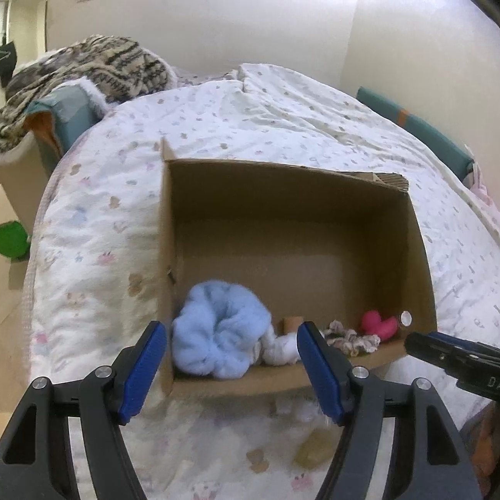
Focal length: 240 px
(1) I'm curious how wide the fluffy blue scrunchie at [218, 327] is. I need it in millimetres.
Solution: 68 mm.
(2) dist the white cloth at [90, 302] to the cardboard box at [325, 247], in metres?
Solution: 0.308 m.
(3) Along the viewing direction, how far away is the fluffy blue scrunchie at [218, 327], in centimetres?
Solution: 19.7 cm.
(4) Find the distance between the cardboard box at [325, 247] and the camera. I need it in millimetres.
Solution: 302 mm.
